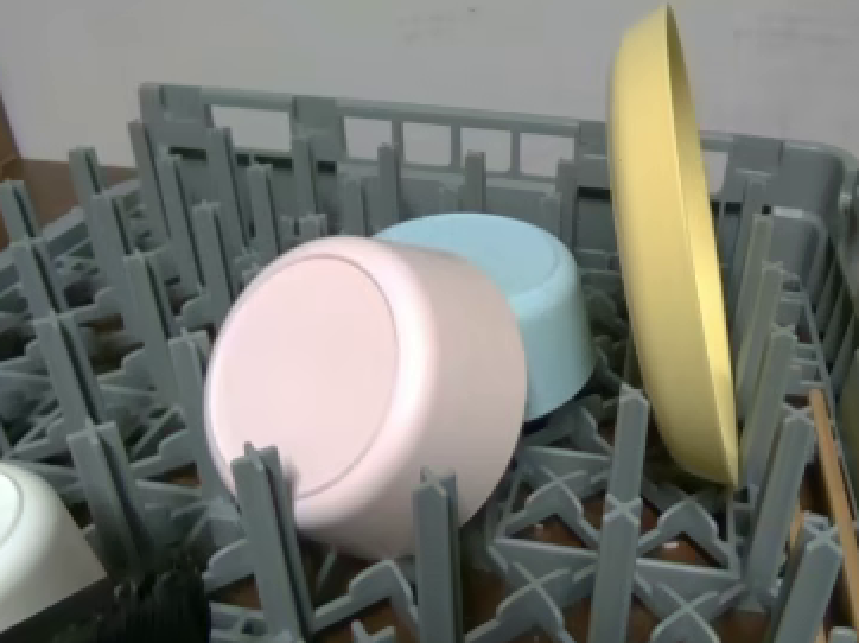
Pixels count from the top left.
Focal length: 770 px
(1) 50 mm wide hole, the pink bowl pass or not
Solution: No
